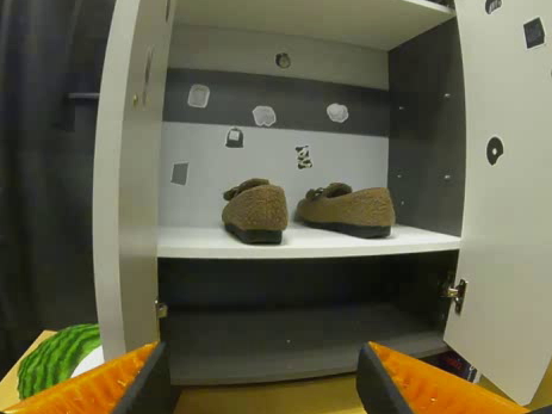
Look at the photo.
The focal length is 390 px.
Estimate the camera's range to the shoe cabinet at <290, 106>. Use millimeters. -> That's 727 mm.
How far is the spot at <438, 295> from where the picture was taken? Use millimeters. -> About 590 mm from the camera.
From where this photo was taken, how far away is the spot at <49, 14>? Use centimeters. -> Maybe 63.4 cm.
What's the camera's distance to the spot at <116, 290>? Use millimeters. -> Somewhere near 193 mm.
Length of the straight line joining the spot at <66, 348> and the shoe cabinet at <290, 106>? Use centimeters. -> 63.7 cm
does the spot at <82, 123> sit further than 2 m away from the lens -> No
